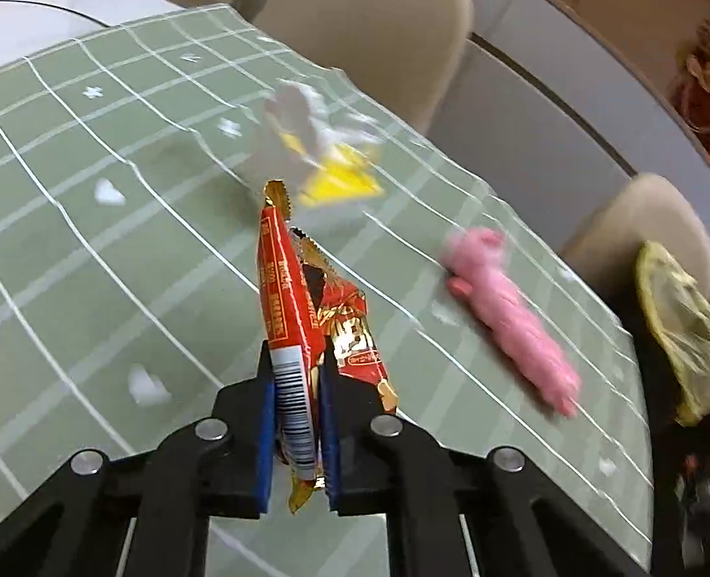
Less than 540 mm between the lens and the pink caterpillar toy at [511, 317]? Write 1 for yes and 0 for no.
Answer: 1
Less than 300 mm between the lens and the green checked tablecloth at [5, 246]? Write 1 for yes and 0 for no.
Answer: 1
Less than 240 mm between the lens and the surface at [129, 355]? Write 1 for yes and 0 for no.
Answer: 1
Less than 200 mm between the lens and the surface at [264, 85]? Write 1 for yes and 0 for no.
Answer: 0
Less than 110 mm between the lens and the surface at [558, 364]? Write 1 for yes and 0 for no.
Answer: 0
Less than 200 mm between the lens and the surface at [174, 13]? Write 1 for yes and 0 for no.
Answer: 0
